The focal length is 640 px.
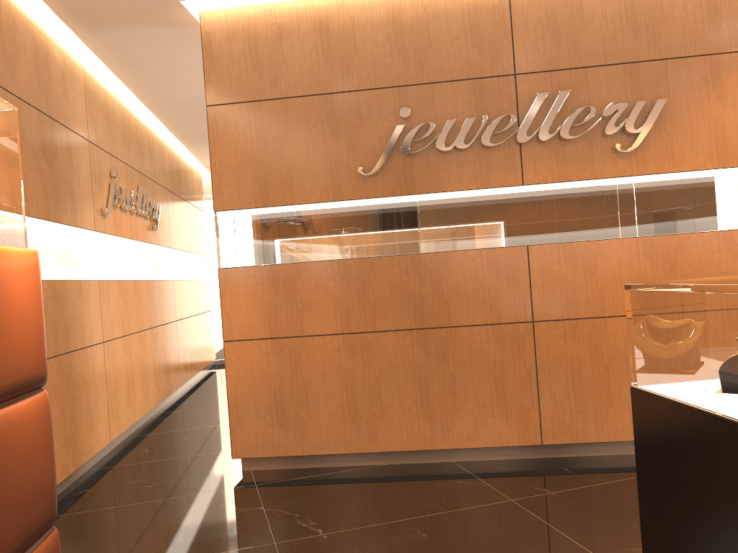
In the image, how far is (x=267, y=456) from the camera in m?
4.48

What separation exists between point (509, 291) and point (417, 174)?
1.01 meters

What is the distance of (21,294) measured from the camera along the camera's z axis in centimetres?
207

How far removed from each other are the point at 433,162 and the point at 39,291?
278cm

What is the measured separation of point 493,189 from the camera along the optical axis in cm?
431

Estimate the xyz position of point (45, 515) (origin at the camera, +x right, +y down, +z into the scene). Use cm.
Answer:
(-108, 80, 214)

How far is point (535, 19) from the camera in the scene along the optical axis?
4272 mm

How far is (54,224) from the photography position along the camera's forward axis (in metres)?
4.45

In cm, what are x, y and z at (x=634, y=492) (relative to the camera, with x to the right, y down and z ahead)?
(149, 121, 358)

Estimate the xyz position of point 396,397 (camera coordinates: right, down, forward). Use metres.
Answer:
(0.19, 0.83, 4.38)

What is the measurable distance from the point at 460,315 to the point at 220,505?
195cm

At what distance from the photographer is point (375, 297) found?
173 inches

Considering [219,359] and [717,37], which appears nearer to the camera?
[717,37]

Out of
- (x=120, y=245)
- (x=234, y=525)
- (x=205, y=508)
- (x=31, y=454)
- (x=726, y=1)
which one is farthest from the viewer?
(x=120, y=245)

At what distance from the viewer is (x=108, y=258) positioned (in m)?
5.57

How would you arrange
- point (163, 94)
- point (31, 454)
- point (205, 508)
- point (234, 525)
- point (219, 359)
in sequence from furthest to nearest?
point (219, 359), point (163, 94), point (205, 508), point (234, 525), point (31, 454)

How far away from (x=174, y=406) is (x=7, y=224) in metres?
5.52

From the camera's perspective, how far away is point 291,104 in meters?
4.44

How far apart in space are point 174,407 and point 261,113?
4035 mm

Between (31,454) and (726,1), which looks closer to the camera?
(31,454)

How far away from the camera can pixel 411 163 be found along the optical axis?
4360 mm

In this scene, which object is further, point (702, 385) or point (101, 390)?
point (101, 390)

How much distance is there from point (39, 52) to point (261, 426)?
3003 mm
